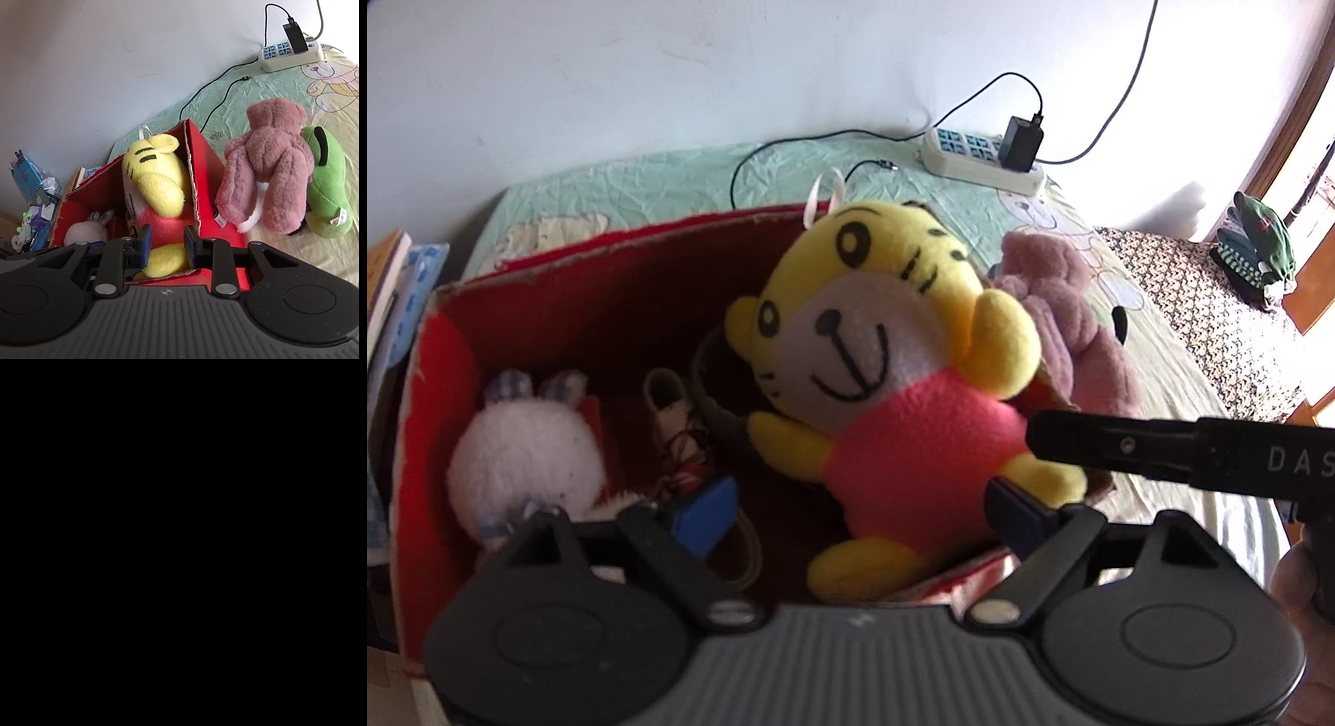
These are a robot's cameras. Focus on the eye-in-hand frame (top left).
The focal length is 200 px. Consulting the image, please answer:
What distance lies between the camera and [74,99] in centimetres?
60.8

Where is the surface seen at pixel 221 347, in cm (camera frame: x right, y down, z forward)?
(1.0, 3.9, 3.5)

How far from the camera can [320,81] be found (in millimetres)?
316

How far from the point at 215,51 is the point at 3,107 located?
83.7cm

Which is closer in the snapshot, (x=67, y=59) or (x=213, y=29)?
(x=213, y=29)

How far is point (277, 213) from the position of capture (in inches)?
5.94

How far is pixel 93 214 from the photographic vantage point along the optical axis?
0.387m

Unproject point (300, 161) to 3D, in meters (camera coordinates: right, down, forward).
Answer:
(0.109, -0.016, 0.163)

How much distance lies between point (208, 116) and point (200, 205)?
34.5 cm

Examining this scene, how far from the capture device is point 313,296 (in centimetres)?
4.7

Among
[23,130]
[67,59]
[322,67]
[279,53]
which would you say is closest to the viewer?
[322,67]

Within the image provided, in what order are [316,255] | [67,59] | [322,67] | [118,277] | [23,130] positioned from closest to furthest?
[118,277], [316,255], [322,67], [67,59], [23,130]

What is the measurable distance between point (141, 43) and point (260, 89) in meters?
0.343

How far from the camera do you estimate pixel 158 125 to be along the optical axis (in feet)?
1.984

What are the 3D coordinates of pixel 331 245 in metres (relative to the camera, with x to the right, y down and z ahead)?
(0.181, 0.077, 0.185)

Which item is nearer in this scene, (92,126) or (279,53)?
(279,53)

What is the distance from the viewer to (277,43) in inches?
17.64

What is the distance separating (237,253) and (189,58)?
56.9cm

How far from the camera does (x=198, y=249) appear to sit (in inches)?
3.95

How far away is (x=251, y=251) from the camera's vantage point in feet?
0.273

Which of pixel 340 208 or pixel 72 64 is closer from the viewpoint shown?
pixel 340 208

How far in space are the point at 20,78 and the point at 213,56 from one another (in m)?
0.663

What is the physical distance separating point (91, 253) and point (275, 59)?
51.9 centimetres
